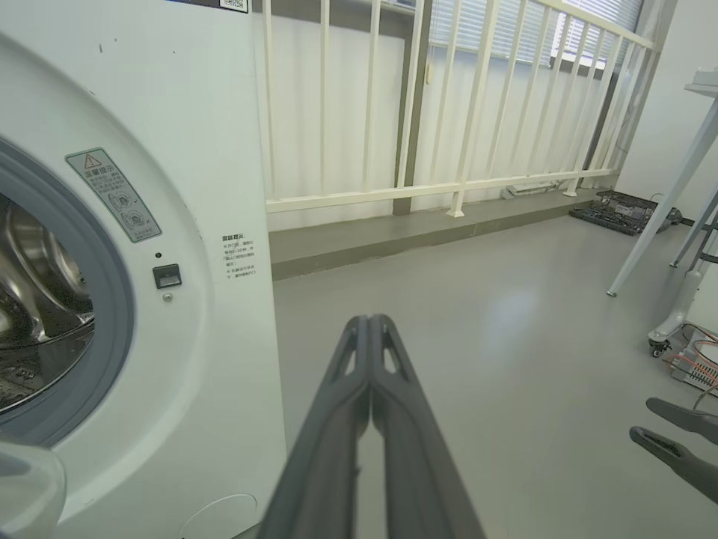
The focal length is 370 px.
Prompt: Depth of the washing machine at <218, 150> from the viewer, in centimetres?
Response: 31.5 centimetres from the camera.

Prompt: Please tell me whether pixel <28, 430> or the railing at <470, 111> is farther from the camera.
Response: Looks like the railing at <470, 111>.

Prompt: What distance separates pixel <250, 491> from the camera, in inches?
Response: It's about 20.9 inches away.

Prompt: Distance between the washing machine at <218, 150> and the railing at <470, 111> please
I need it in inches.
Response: Looks like 56.2 inches.

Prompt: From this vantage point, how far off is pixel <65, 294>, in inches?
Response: Depth: 23.4 inches.

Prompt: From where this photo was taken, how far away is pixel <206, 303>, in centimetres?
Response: Around 38.1 centimetres.

